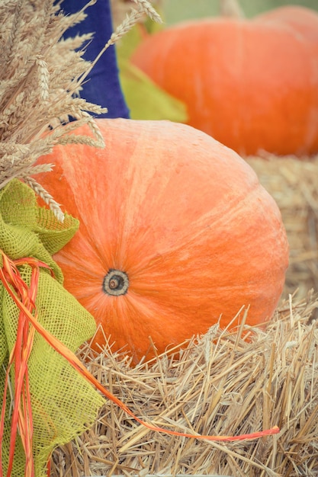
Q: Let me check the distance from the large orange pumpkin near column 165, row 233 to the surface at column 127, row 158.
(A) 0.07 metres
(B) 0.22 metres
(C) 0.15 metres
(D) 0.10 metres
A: C
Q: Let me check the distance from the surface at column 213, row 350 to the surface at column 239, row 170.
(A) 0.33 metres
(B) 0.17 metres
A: A
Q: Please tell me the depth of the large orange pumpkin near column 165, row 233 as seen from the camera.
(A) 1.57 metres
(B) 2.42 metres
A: A
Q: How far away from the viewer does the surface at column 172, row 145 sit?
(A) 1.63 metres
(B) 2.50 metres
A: A
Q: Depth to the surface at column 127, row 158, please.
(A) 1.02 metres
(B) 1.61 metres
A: B
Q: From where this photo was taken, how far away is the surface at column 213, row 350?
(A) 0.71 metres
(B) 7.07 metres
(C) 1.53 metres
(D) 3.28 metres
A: C
